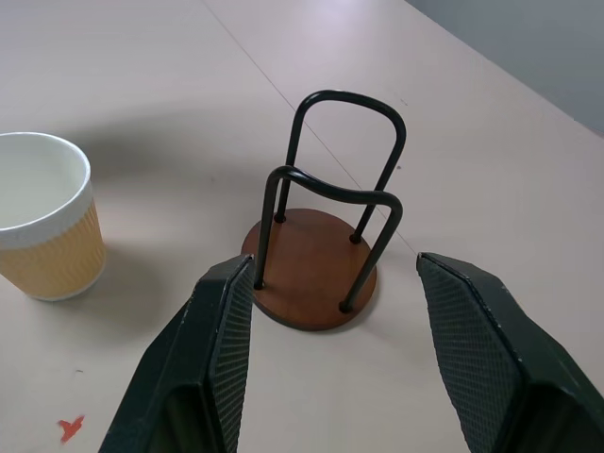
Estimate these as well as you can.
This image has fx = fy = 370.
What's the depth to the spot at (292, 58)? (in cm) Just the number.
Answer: 48.7
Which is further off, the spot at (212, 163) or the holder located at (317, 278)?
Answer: spot at (212, 163)
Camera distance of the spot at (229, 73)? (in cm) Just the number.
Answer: 43.8
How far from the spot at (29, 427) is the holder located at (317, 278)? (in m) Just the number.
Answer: 0.187
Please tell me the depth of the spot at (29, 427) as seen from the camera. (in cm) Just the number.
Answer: 19.5
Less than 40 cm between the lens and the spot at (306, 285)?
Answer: Yes.
